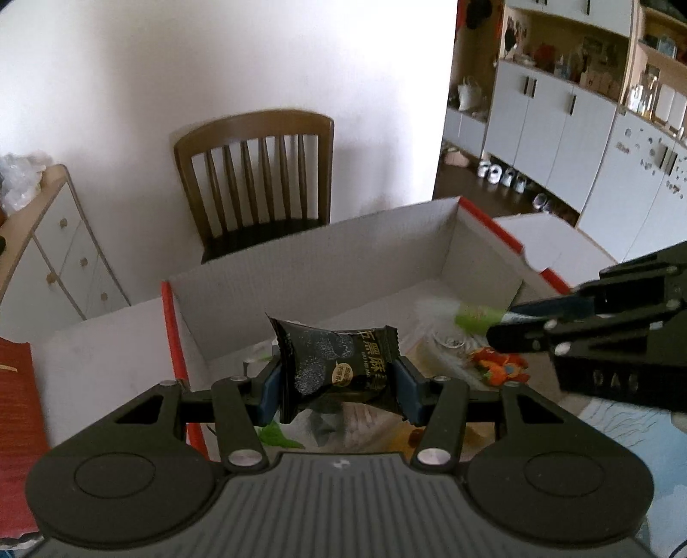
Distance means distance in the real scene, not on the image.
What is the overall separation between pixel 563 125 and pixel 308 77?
169.3cm

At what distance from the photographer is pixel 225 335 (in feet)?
0.859

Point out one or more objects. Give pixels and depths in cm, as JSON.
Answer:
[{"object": "box", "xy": [326, 253], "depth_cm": 25.8}, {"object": "packet", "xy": [335, 365], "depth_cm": 13.9}]

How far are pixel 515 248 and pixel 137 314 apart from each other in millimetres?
389

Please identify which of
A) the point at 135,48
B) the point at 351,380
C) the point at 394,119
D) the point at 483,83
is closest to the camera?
the point at 351,380

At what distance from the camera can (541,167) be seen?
1765mm

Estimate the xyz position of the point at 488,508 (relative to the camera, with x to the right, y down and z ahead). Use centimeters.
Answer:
(2.5, 3.7, 4.0)

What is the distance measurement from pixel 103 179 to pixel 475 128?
2.482 metres

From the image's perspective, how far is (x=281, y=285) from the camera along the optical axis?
256 mm

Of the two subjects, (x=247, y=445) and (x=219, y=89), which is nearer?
(x=247, y=445)

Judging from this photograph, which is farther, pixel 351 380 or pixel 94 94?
pixel 94 94

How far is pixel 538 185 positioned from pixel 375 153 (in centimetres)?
163.7

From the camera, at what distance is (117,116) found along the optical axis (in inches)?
23.89

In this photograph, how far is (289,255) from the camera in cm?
24.0

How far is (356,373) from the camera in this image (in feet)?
0.452

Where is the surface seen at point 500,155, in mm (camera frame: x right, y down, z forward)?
(1223, -979, 2059)

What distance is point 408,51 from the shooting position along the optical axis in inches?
31.52

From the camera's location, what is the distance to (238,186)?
2.944ft
